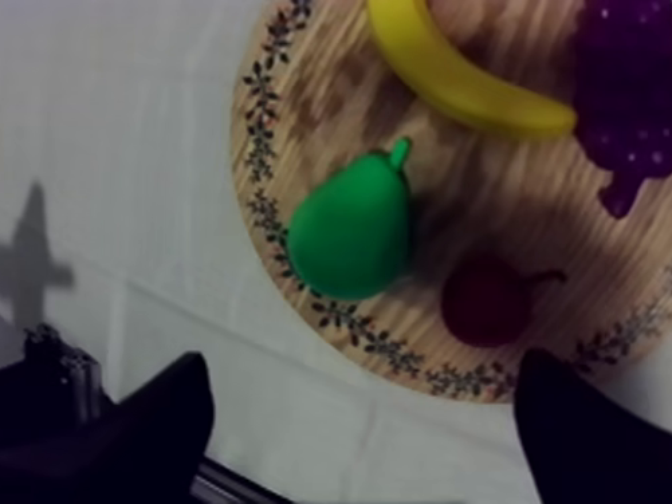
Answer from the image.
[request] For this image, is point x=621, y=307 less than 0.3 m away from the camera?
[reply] Yes.
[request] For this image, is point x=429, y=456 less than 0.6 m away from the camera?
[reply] Yes.
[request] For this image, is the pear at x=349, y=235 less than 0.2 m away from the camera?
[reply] No.
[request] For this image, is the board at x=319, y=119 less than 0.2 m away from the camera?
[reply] No.
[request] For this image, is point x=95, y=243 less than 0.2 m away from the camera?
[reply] No.
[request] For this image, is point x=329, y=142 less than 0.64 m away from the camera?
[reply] Yes.
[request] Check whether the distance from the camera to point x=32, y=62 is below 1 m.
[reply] Yes.
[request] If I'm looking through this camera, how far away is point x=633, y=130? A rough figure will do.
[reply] 0.20 m or so.
